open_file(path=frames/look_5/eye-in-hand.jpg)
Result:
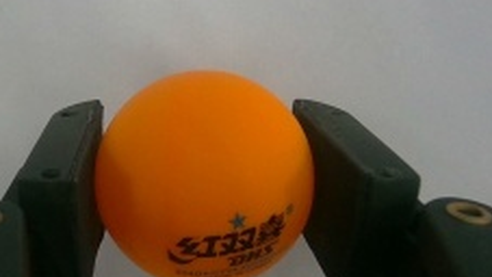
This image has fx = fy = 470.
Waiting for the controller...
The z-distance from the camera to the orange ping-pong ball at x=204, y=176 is 0.080 meters.
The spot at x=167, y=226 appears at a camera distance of 0.080 meters.
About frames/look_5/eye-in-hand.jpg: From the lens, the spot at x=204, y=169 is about 0.080 meters away.
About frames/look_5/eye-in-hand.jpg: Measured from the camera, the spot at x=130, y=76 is 0.120 meters away.
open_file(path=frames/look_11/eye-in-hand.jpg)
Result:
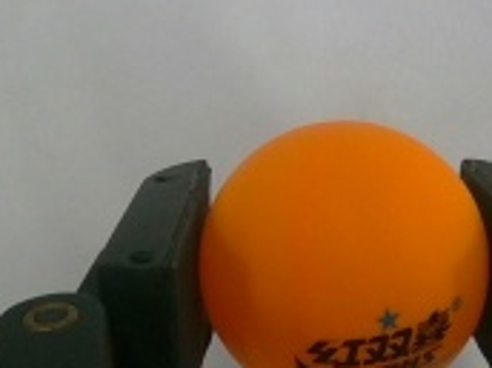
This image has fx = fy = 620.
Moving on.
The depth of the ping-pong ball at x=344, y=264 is 0.080 meters.
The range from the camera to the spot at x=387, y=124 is 0.147 meters.
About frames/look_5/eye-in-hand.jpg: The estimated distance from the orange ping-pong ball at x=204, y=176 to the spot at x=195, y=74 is 0.022 meters.
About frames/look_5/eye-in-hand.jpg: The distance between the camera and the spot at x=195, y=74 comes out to 0.092 meters.
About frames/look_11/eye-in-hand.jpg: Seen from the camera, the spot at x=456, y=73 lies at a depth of 0.145 meters.
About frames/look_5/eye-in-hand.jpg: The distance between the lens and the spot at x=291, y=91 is 0.125 meters.
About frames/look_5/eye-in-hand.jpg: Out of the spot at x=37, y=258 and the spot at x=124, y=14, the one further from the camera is the spot at x=124, y=14.
